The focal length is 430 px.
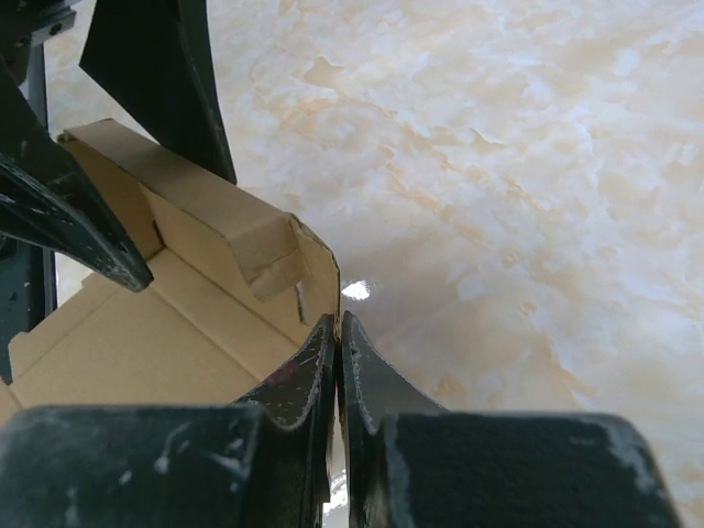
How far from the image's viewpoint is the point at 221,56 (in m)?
0.387

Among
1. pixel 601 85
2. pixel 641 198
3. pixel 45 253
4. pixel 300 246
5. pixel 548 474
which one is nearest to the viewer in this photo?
pixel 548 474

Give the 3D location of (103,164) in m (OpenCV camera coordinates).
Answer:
(-0.106, -0.044, 0.183)

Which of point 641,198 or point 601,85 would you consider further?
point 601,85

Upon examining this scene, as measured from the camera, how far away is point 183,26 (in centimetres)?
14.3

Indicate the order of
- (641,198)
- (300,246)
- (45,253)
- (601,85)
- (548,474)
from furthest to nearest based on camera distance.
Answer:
(45,253)
(601,85)
(641,198)
(300,246)
(548,474)

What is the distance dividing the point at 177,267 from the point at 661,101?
30.9 centimetres

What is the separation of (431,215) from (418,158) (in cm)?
4.5

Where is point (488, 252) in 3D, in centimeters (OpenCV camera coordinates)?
(7.6, -0.8, 23.9)

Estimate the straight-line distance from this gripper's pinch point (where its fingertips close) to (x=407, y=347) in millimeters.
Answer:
86

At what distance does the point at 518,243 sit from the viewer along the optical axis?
237 mm

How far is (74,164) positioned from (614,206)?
250 millimetres

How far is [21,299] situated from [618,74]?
43.3 centimetres

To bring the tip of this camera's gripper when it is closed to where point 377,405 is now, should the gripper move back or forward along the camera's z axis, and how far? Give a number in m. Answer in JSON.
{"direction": "back", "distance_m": 0.073}

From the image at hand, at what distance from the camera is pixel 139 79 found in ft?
0.542

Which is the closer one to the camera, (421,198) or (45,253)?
(421,198)

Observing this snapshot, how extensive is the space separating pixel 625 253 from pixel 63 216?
247 millimetres

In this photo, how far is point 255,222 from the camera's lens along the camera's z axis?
0.139 metres

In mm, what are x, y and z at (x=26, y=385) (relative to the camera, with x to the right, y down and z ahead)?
(-173, 63, 226)

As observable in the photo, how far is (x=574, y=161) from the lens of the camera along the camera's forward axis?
25.2cm

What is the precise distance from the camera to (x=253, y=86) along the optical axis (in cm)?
35.5

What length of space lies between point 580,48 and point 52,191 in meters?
0.322

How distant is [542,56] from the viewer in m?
0.296

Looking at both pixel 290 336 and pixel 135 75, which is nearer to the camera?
pixel 135 75

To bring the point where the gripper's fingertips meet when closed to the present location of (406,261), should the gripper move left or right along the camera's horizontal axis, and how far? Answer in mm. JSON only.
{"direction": "right", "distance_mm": 35}

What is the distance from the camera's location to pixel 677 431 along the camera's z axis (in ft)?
0.594

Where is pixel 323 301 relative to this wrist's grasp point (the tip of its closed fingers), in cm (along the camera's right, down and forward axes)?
(-0.6, -0.8, -0.1)
